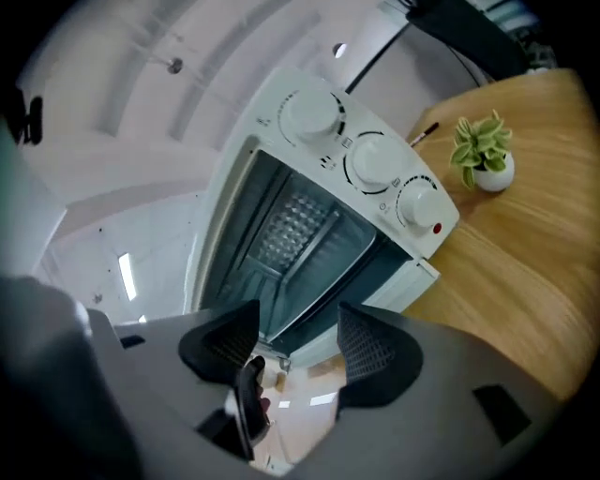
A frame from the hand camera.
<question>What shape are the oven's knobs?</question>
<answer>The knobs are round.</answer>
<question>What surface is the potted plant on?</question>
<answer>It is on a light wooden tabletop.</answer>
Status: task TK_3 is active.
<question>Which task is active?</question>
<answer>TK_3</answer>
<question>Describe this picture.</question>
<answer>A gripper's black-tipped jaws point at a white toaster oven with three knobs, beside a small potted plant on a wooden table.</answer>
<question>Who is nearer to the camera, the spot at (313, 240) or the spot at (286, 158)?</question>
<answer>the spot at (286, 158)</answer>
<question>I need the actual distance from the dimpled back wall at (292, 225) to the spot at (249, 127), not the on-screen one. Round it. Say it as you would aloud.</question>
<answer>twelve inches</answer>
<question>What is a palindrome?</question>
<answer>It is a word or phrase that reads the same forwards and backwards.</answer>
